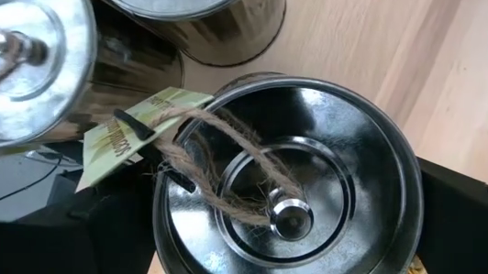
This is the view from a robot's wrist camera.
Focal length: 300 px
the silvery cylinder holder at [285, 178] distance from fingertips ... 1.1 inches
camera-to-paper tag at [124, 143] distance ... 3.1 inches
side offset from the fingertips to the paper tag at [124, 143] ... Left by 1.8 inches
